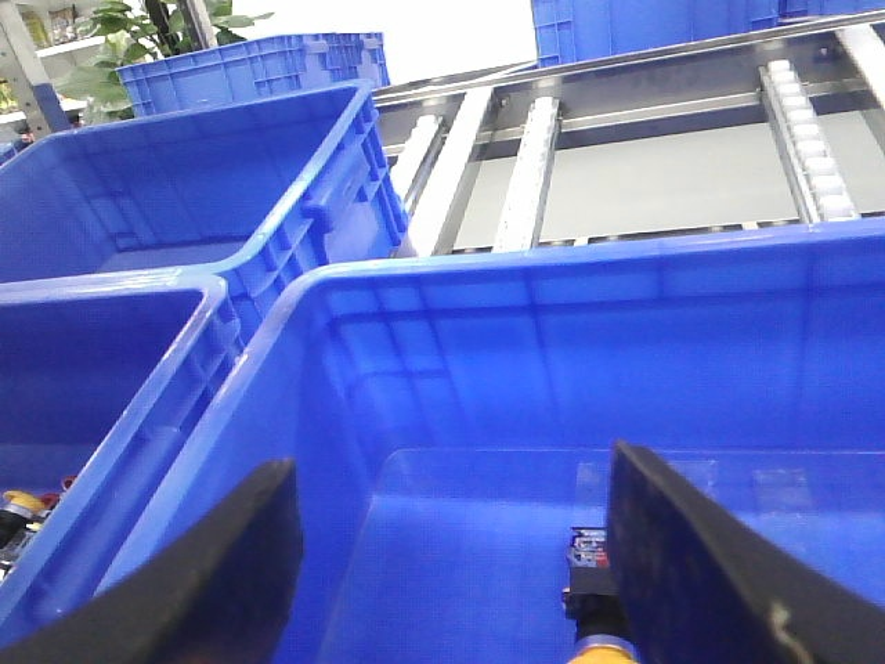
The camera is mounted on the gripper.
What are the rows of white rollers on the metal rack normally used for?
They let bins or boxes slide along easily.
The yellow button located at <606, 645> left of the gripper? Write 1 for yes and 0 for no.
0
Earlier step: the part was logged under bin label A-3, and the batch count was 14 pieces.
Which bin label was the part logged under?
A-3
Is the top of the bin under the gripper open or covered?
Open
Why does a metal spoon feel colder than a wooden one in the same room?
Metal conducts heat away from your hand faster than wood does.
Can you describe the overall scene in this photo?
Two dark, blurry gripper fingers reach into a blue plastic bin that holds a small black and yellow part. More blue bins stand to the left and at the back, near a metal rack with rows of white rollers. Some green leaves show in the upper left.
